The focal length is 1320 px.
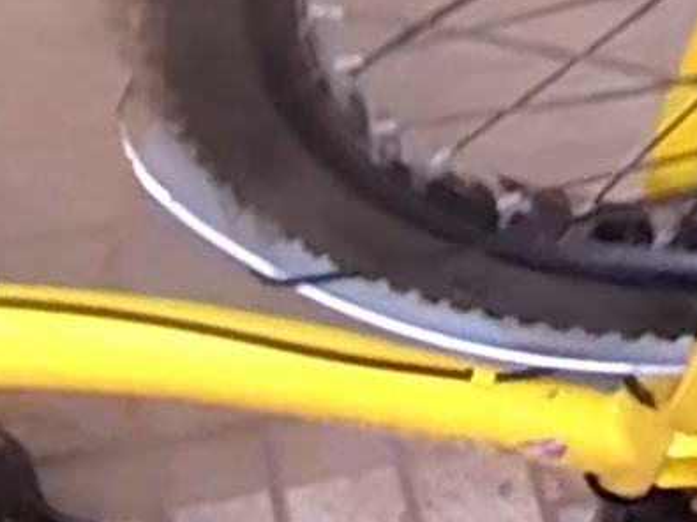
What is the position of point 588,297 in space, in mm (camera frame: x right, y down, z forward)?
(88, 14, 494)

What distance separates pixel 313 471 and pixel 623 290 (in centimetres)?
55.0

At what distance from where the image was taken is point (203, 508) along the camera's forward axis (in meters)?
0.99

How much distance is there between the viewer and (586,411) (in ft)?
2.05

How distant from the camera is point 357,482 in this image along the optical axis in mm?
1005

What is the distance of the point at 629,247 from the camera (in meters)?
0.48

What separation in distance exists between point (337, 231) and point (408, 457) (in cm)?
58.5

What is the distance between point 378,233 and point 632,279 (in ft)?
0.35

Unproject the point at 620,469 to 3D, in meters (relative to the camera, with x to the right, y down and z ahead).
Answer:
(0.139, 0.108, 0.683)

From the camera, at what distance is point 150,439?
101.3 cm

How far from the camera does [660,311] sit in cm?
50.4

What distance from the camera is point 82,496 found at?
0.99 m

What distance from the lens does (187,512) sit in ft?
3.25

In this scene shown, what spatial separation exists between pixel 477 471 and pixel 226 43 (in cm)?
70.2

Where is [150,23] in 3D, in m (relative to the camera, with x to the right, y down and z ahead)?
(-0.050, -0.060, 0.332)

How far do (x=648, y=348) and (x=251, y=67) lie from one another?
0.23 metres

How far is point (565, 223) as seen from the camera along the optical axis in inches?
18.28
